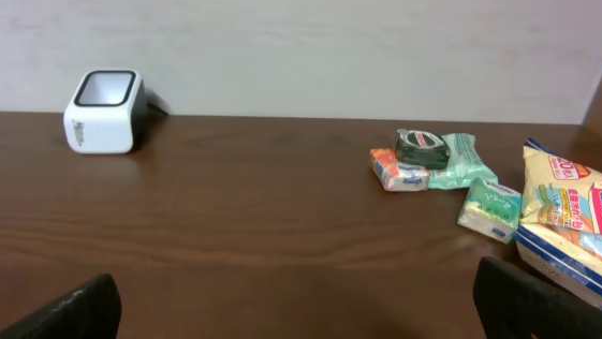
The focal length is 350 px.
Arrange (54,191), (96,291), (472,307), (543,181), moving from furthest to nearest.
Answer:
(54,191)
(543,181)
(472,307)
(96,291)

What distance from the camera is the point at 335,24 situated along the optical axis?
546 millimetres

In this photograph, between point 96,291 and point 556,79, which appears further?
point 556,79

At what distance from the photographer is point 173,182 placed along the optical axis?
427 mm

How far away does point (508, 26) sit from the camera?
56.3 cm

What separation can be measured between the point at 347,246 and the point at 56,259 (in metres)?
0.28

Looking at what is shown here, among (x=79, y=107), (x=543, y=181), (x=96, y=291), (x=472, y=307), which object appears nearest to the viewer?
(x=96, y=291)

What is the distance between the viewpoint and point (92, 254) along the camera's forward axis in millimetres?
318

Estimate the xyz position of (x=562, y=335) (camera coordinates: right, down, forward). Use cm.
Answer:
(4.8, 3.1, 6.6)

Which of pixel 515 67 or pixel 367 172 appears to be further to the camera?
pixel 515 67

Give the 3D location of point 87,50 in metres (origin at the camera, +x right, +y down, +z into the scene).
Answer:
(-0.345, -0.192, 0.546)

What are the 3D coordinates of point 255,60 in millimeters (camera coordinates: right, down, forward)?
(-74, -179, 568)

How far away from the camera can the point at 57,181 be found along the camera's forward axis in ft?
1.36

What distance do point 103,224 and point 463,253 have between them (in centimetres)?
36.8

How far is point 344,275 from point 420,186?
174 millimetres

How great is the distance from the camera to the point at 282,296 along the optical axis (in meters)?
0.29

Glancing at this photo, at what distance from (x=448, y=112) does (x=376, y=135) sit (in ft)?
0.53

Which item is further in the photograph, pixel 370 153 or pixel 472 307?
pixel 370 153

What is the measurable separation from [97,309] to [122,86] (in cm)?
48.6

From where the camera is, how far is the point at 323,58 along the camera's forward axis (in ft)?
1.88

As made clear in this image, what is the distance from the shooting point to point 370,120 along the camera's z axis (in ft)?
2.06

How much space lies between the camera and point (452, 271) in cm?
32.8

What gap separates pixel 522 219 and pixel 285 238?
0.23m
